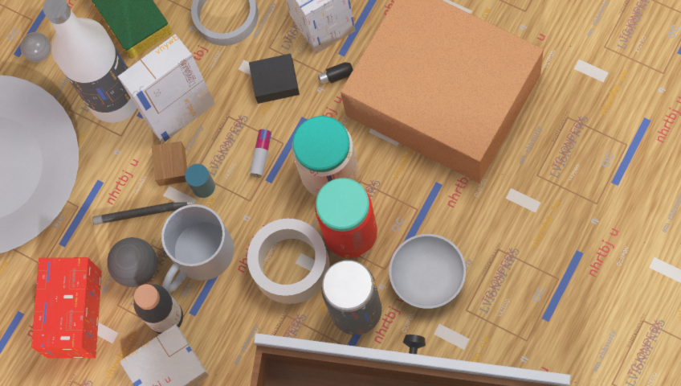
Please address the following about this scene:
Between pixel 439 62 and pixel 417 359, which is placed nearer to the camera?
pixel 417 359

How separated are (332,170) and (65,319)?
396 mm

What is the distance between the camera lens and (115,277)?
6.143 feet

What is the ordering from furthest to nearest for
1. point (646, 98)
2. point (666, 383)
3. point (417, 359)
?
point (646, 98) → point (666, 383) → point (417, 359)

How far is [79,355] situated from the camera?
1.88m

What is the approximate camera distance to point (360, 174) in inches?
76.22

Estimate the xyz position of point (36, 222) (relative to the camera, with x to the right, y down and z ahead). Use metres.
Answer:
(-0.416, 0.040, 1.939)

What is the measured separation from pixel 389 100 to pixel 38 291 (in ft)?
1.72

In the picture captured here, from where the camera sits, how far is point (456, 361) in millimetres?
1659

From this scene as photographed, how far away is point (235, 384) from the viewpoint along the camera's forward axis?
1.86 meters

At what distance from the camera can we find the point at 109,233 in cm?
194.2

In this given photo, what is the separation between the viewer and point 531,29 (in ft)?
6.49

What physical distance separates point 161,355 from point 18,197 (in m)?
0.32

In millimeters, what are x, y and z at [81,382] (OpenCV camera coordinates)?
(-345, 252, 1882)

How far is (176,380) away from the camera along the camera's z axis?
6.042 feet

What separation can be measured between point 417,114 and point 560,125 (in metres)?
0.21

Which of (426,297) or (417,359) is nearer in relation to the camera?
(417,359)
